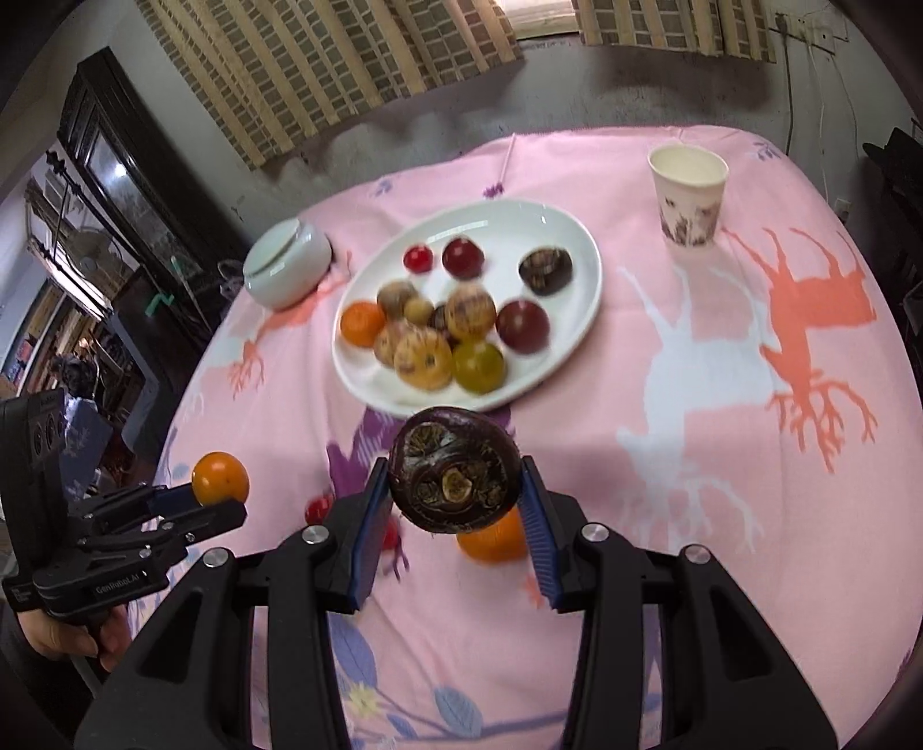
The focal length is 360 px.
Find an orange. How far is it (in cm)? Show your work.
Pixel: (363, 318)
Edges: (350, 342), (373, 302)
Size in the image = sqrt((373 - 350)**2 + (342 - 302)**2) = 46 px
True size ~ 4.3 cm
Depth = focal length * true size / size in the image = 360 * 4.3 / 46 = 33.7 cm
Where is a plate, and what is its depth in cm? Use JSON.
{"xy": [507, 230], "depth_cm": 34.5}
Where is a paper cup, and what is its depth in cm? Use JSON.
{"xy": [690, 175], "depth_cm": 22.7}
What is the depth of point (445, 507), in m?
0.100
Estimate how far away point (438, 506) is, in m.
0.100
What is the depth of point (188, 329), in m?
1.460
